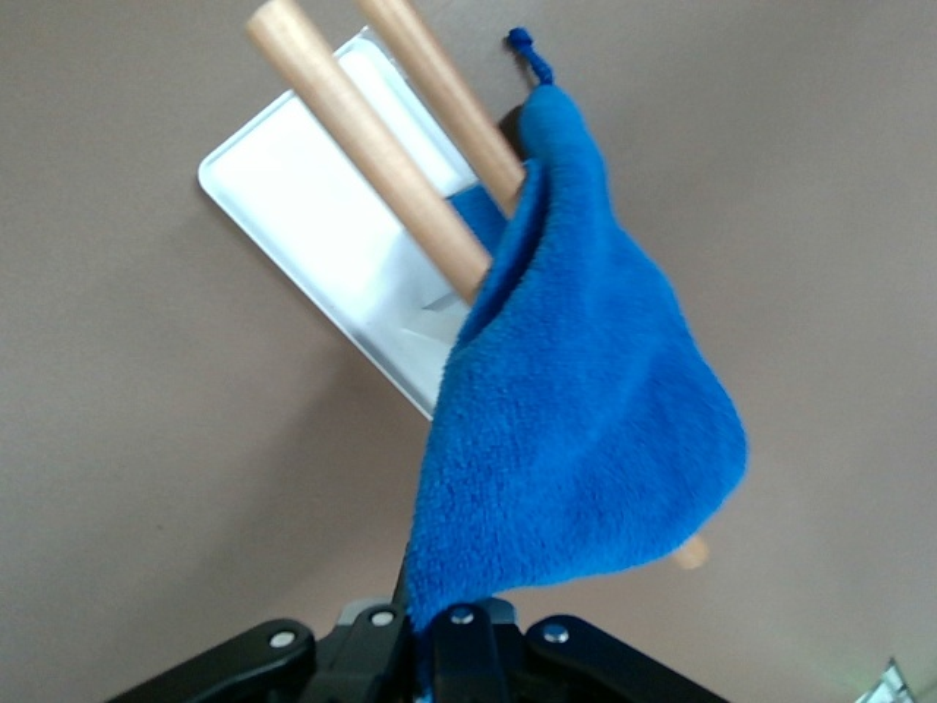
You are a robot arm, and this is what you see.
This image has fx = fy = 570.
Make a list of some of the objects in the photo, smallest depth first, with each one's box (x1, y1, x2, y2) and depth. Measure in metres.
- wooden dowel: [247, 0, 490, 303]; 0.135 m
- wooden dowel: [357, 0, 526, 217]; 0.178 m
- white plastic tray: [199, 32, 476, 417]; 0.265 m

